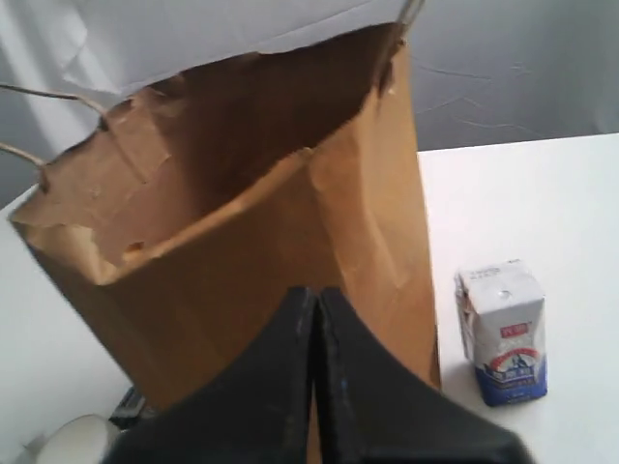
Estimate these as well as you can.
> Find the real distance, not the image one, between the small white-blue carton at pixel column 503, row 330 and the spot at column 176, row 78.
Options: 21 in | 11 in | 3 in | 6 in
11 in
> Distance from camera to the spot at column 176, row 78: does it exceed 30 in?
Options: No | Yes
No
> Could you tell me how far apart the spot at column 241, row 404 and the spot at column 554, row 130 really are?
Options: 43 in | 27 in | 111 in | 69 in
43 in
